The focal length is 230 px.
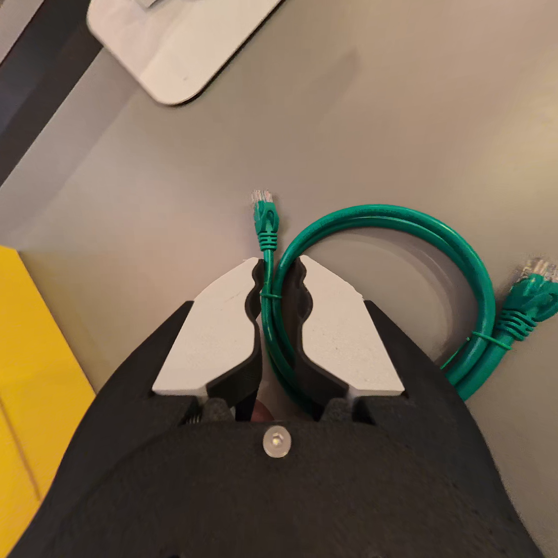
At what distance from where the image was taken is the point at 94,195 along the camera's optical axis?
7.74 inches

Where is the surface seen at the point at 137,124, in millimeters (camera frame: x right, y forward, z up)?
(-116, 192, 127)

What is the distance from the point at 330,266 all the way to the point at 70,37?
0.33m

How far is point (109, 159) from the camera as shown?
0.644ft

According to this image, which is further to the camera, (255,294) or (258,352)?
(255,294)

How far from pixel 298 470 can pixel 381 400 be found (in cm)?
2.8

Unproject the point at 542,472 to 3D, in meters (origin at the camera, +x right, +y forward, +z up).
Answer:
(0.120, 0.106, -0.088)

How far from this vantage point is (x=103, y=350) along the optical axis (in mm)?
178

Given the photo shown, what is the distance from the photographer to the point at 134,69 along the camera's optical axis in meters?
0.19

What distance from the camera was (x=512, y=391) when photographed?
0.368ft

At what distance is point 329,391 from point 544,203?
146 millimetres

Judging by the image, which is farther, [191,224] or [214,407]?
[191,224]

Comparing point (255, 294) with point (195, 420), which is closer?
point (195, 420)

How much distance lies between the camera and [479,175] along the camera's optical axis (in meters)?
0.12

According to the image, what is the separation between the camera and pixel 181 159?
0.18 metres

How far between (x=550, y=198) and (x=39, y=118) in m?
0.40

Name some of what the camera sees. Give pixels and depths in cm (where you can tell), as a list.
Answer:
- grey table [150, 181]: 18.3 cm
- coiled green ethernet cord [392, 218]

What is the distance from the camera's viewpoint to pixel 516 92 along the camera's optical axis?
12.4 centimetres
